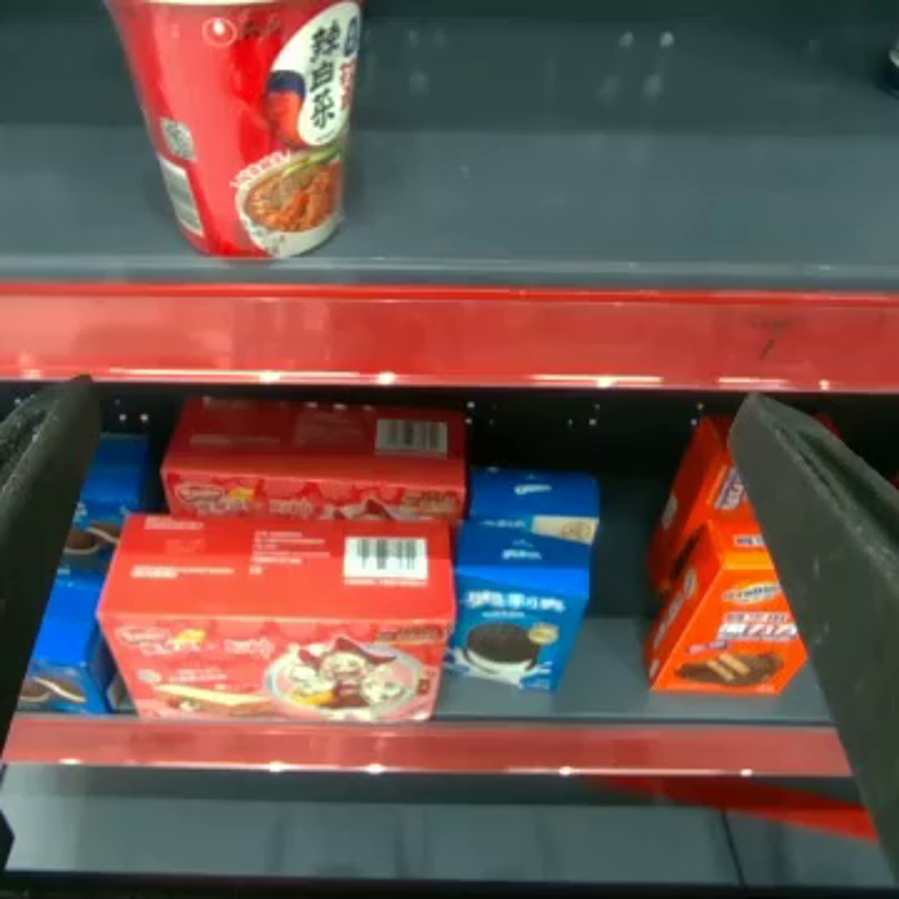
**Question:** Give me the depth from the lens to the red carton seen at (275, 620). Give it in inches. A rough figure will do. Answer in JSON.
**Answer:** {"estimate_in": 20}

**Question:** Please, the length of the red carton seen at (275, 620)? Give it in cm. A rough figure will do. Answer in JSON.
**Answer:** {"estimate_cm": 22}

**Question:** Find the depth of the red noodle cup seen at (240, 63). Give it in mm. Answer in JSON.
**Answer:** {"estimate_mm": 277}

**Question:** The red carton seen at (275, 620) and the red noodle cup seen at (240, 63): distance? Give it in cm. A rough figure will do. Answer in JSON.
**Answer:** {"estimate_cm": 34}

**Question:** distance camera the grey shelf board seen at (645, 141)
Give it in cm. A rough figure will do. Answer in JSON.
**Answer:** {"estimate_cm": 41}

